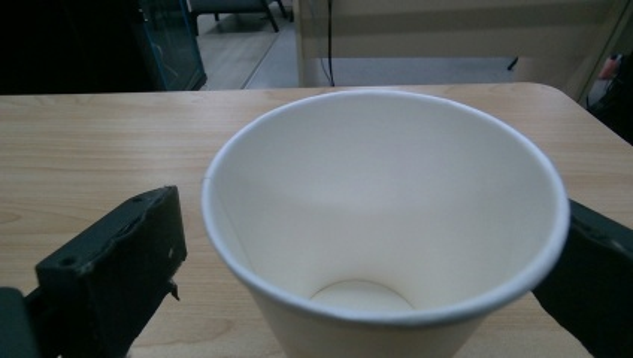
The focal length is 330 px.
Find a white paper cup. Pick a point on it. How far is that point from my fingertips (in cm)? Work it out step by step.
Where the fingertips would meet: pixel (341, 197), depth ≈ 11.2 cm
White paper cup: pixel (384, 224), depth ≈ 12.5 cm
Ahead = object depth - fingertip depth = 12.5 - 11.2 = 1.3 cm
Right of the fingertips ≈ 1.8 cm
Down from the fingertips ≈ 1.1 cm
Distance = sqrt(ahead^2 + right^2 + down^2) = sqrt(1.3^2 + 1.8^2 + 1.1^2) = 2.5 cm
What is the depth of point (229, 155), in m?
0.080
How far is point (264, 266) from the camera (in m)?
0.104
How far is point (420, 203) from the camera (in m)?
0.112
